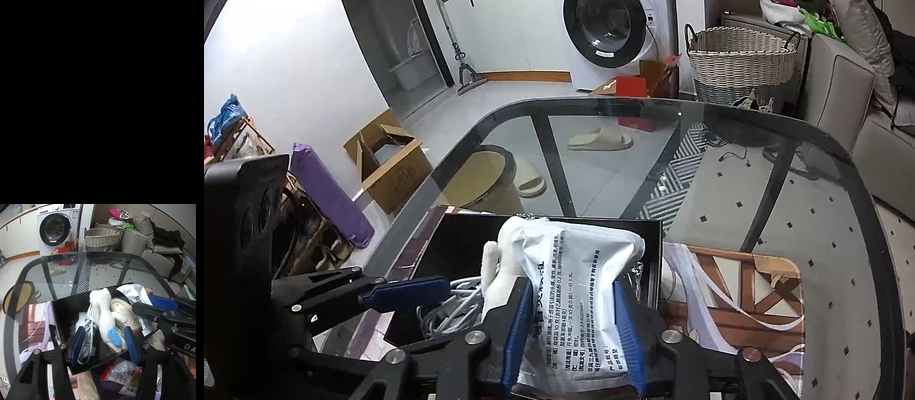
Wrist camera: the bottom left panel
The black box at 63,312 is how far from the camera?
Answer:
0.167 m.
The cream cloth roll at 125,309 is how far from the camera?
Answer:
0.169 m.
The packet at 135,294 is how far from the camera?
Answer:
0.124 m.
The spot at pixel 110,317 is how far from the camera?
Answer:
0.146 m.
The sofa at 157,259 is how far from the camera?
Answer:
0.975 m.
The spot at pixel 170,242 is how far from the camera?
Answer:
0.780 m.
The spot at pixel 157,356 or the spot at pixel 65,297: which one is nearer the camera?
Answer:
The spot at pixel 157,356.
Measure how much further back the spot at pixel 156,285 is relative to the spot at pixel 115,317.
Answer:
0.216 m.
